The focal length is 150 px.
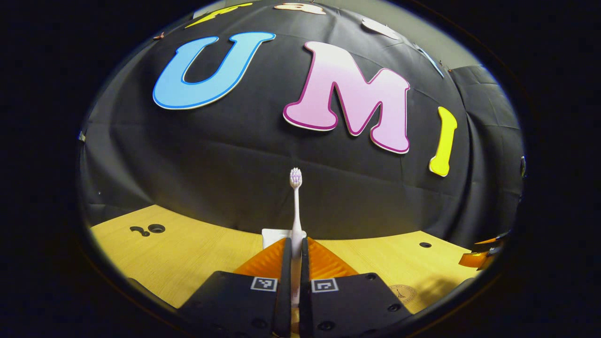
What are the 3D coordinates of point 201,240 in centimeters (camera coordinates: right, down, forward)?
(-23.2, 18.3, 26.6)

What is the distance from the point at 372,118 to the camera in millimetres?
311

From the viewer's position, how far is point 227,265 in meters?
0.21

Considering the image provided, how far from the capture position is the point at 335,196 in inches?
13.66

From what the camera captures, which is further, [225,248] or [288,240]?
[225,248]

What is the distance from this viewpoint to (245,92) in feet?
0.85

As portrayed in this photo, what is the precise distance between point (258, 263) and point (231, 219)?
0.30 metres

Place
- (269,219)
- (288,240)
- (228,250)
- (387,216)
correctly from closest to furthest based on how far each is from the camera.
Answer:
(288,240) → (228,250) → (269,219) → (387,216)

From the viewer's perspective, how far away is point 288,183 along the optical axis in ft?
1.06

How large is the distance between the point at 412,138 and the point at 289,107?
362 millimetres

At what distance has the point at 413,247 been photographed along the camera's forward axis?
336mm

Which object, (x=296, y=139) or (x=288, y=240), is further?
(x=296, y=139)

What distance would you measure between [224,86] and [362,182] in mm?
411

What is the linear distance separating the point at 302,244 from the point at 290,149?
22.5 centimetres

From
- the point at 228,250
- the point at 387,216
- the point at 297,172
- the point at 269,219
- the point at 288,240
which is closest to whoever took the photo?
the point at 288,240

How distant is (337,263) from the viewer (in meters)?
0.09

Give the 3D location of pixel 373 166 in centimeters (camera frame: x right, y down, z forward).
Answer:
(18.3, -1.6, 34.1)

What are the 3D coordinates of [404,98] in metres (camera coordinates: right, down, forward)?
(0.311, -0.249, 0.313)

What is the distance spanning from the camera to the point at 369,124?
0.31 meters

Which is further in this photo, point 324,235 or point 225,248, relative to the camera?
point 324,235

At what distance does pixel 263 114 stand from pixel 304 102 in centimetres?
8.9

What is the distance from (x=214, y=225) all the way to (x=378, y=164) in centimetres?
48.3

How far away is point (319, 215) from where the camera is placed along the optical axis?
35.7 centimetres
